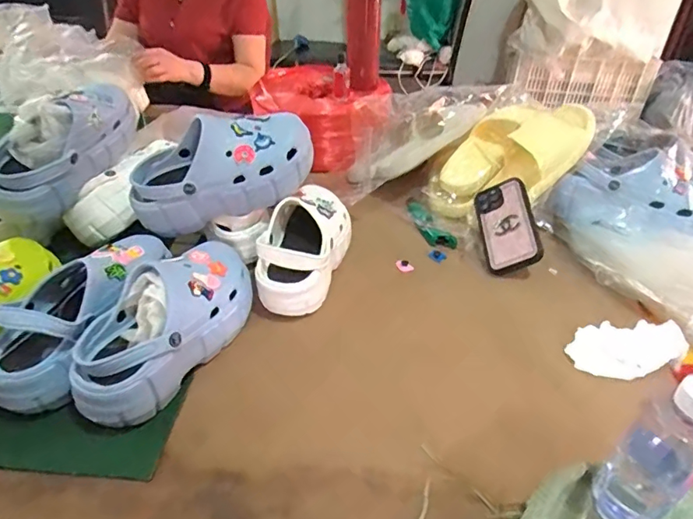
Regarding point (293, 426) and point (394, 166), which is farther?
point (394, 166)

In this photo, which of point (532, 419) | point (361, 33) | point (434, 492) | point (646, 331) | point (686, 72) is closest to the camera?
point (434, 492)

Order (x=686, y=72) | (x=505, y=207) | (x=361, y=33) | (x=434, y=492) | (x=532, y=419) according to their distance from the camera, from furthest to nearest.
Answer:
(x=686, y=72)
(x=361, y=33)
(x=505, y=207)
(x=532, y=419)
(x=434, y=492)

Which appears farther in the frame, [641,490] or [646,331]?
[646,331]

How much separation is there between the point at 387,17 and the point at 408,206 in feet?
5.518

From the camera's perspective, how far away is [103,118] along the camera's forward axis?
70.8 cm

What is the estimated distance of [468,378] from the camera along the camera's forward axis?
54.7 cm

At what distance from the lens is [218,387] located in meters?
0.567

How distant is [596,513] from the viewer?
1.492 feet

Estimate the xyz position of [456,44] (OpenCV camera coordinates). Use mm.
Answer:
(468, -913, 2128)

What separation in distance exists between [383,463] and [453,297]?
0.936 ft

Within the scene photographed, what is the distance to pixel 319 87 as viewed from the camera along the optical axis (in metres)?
1.002

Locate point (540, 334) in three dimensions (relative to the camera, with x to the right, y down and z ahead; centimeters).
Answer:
(24.7, 9.6, 63.4)

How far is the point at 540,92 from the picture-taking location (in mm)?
2094

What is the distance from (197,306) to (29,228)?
10.84 inches

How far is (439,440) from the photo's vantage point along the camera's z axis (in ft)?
1.714

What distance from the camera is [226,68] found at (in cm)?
123.4

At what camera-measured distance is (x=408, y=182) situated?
2.868ft

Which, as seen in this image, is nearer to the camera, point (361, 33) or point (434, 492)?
point (434, 492)

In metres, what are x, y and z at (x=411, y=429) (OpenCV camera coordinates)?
(0.069, 0.181, 0.532)

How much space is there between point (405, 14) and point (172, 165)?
75.20 inches

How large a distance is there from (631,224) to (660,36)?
199.4 centimetres

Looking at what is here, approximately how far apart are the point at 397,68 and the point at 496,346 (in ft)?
5.932
